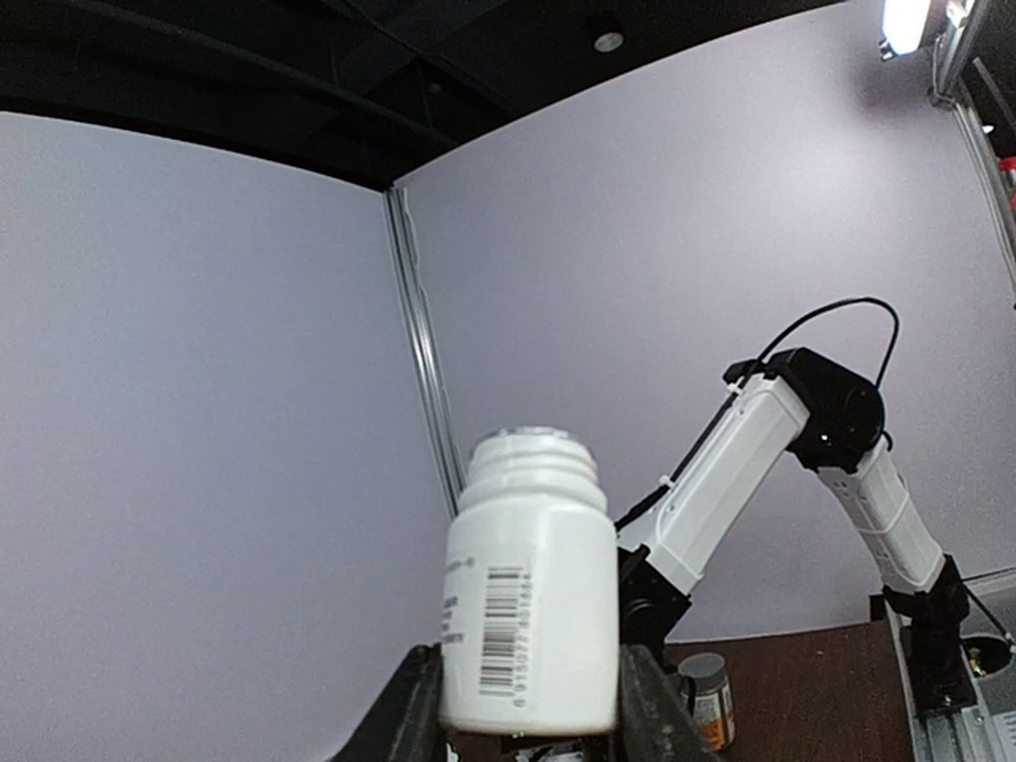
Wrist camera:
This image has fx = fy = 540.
The width of the white bottle is 1.2 inches.
